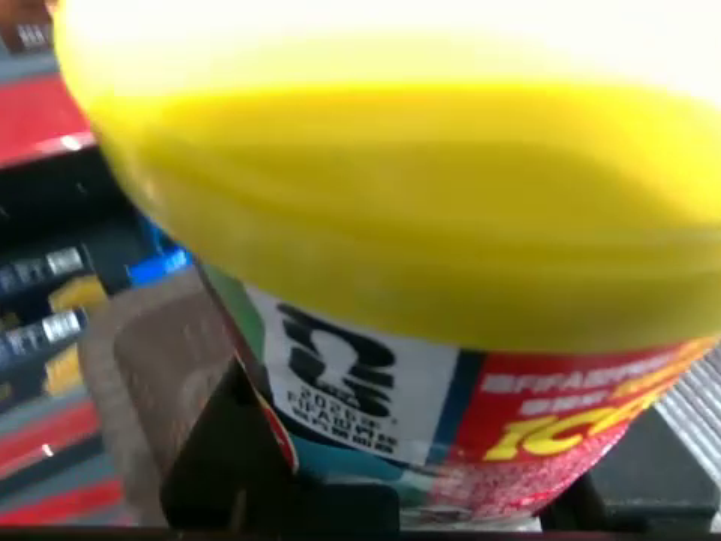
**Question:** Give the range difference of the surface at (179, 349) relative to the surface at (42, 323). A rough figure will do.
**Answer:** approximately -209 mm

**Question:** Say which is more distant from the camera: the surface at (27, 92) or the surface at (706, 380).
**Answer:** the surface at (706, 380)

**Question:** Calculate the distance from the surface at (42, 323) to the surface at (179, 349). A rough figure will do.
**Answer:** approximately 303 mm

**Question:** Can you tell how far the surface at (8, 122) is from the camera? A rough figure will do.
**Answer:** approximately 302 mm

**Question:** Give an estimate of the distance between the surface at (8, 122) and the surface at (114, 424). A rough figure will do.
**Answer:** approximately 192 mm

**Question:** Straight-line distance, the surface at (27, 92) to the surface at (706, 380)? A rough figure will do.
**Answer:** approximately 533 mm

